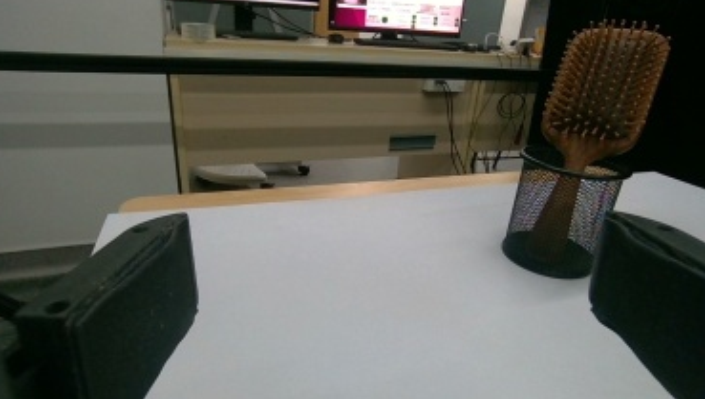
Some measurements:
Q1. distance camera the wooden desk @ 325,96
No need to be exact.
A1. It's roughly 152 cm from the lens.

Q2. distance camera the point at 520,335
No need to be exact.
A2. It's roughly 29 cm from the lens.

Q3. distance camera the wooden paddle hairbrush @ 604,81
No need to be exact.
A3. It's roughly 37 cm from the lens.

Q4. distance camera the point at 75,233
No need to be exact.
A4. It's roughly 134 cm from the lens.

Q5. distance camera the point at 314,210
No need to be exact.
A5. It's roughly 46 cm from the lens.

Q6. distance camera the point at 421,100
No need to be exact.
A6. It's roughly 166 cm from the lens.

